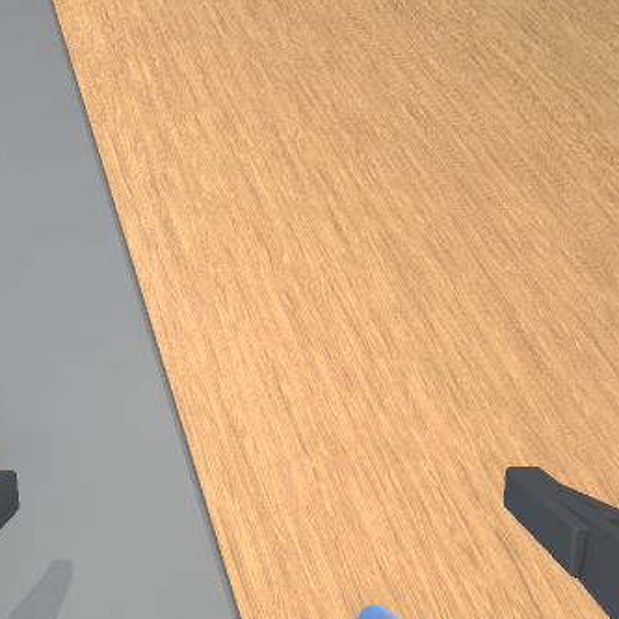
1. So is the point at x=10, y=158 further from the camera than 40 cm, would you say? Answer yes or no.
No.
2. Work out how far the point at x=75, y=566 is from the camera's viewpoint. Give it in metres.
Roughly 0.204 m.
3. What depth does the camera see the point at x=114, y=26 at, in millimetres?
Roughly 1649 mm.
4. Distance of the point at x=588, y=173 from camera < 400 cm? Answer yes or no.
Yes.
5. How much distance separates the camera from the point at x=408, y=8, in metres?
Roughly 1.887 m.
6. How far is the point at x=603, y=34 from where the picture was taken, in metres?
Roughly 1.941 m.
